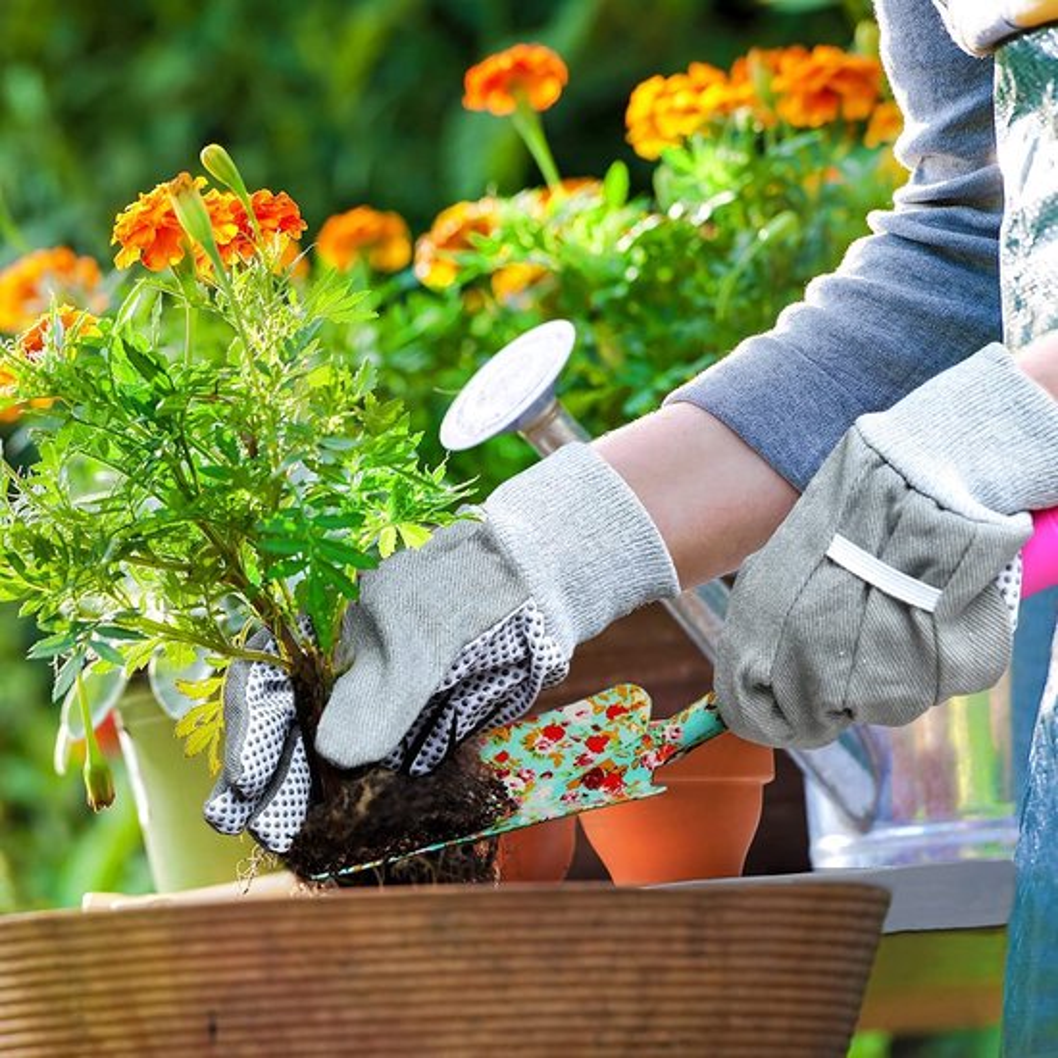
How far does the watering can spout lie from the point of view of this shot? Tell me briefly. 1.70m or so.
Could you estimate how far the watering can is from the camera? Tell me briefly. Somewhere near 1.78m.
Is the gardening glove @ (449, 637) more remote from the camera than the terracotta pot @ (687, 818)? no
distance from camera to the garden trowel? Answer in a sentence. I'd say 1.36m.
